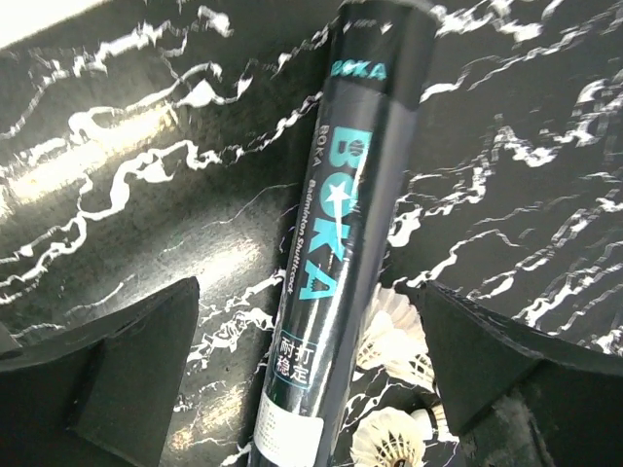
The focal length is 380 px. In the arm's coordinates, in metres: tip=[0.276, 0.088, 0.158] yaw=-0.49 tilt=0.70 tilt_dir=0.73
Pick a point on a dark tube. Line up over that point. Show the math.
Dark tube: pixel (382, 48)
Spot straight below the gripper: (255, 222)
Error right in the image ~ 0.068 m
Error up in the image ~ 0.113 m
Image right, in the arm's axes = (cos(yaw), sin(yaw)) = (cos(-0.49), sin(-0.49)) = (0.882, -0.471)
Image up, in the arm's axes = (-sin(yaw), cos(yaw)) = (0.471, 0.882)
Move = error right * image right + error up * image up = 0.068 * (0.882, -0.471) + 0.113 * (0.471, 0.882) = (0.113, 0.068) m
Goal = tip + move = (0.276, 0.088) + (0.113, 0.068) = (0.389, 0.156) m
Length of the move = sqrt(0.113**2 + 0.068**2) = 0.132 m
Lined up before moving (within 0.02 m)? 0.132 >= 0.02, so no
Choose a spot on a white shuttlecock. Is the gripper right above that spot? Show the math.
White shuttlecock: pixel (387, 437)
Spot straight below the gripper: (255, 222)
Error right in the image ~ 0.116 m
Error up in the image ~ -0.205 m
Image right, in the arm's axes = (cos(yaw), sin(yaw)) = (cos(-0.49), sin(-0.49)) = (0.882, -0.471)
Image up, in the arm's axes = (-sin(yaw), cos(yaw)) = (0.471, 0.882)
Move = error right * image right + error up * image up = 0.116 * (0.882, -0.471) + (-0.205) * (0.471, 0.882) = (0.006, -0.235) m
Goal = tip + move = (0.276, 0.088) + (0.006, -0.235) = (0.282, -0.147) m
Length of the move = sqrt(0.006**2 + (-0.235)**2) = 0.235 m
Lined up (within 0.02 m)? 0.235 >= 0.02, so no
